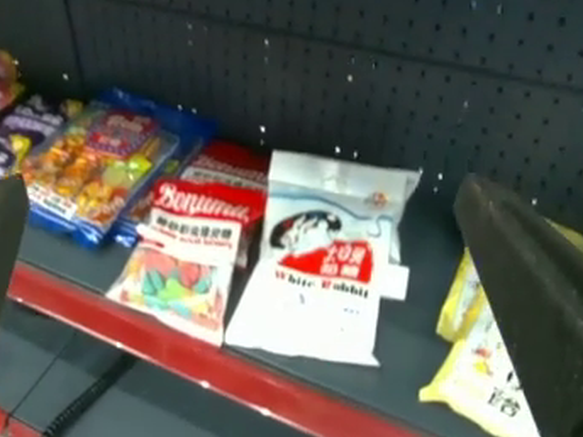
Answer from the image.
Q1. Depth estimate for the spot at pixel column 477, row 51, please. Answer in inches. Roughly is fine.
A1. Looks like 22 in.

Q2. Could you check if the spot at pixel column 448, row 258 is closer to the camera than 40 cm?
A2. No.

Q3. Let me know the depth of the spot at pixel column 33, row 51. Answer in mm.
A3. It's 762 mm away.

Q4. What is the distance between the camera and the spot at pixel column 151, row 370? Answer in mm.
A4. The spot at pixel column 151, row 370 sits about 926 mm away.

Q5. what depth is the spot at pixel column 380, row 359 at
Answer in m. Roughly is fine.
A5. It's roughly 0.53 m from the lens.

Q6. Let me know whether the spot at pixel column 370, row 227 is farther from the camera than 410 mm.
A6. Yes.

